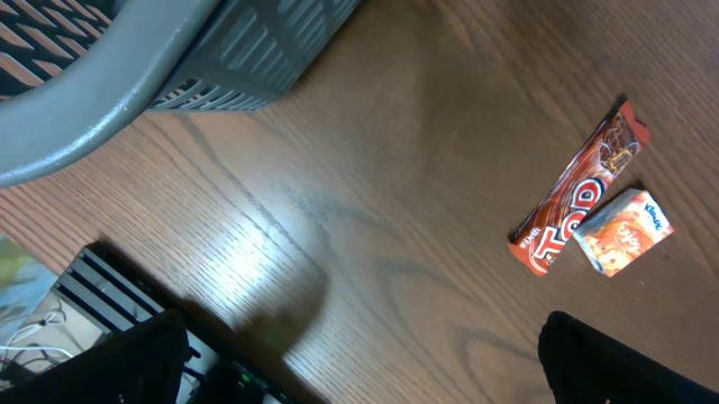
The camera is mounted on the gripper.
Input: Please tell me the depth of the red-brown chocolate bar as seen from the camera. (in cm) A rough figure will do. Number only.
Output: 34
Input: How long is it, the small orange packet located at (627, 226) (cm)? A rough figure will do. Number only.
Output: 8
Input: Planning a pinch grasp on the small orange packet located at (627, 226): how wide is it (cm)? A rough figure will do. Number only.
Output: 5
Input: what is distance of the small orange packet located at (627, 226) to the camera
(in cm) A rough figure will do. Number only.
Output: 33
